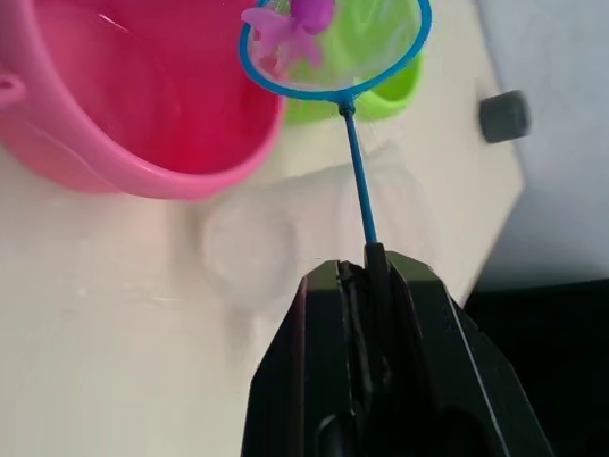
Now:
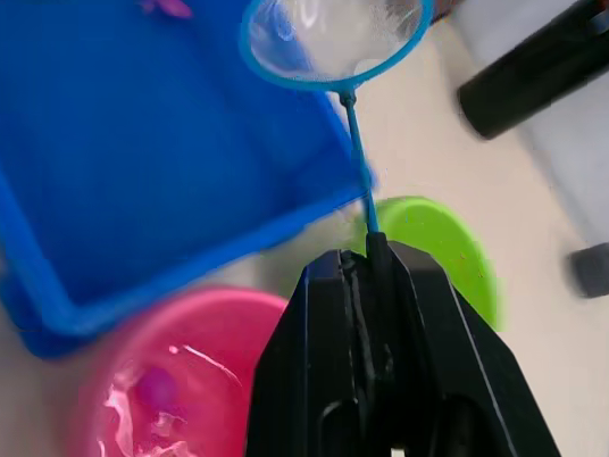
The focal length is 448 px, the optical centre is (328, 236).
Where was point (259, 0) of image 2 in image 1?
out of view
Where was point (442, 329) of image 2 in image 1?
on the gripper
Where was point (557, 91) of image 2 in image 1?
out of view
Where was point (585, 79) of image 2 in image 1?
out of view
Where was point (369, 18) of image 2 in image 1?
out of view
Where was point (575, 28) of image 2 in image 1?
out of view
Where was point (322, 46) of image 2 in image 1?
out of view
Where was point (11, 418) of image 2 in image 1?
out of view
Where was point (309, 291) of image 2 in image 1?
on the gripper
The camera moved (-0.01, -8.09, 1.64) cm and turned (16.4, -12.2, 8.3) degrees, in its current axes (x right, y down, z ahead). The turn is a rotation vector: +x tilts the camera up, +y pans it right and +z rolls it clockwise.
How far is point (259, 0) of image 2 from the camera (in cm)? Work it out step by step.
Same point in image 1: out of view, so can't triangulate
Depth by eye ≈ 18.5 cm
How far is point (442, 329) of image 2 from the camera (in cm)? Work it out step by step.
Same point in image 1: it moves with the camera, so can't triangulate
Depth by eye ≈ 6.3 cm
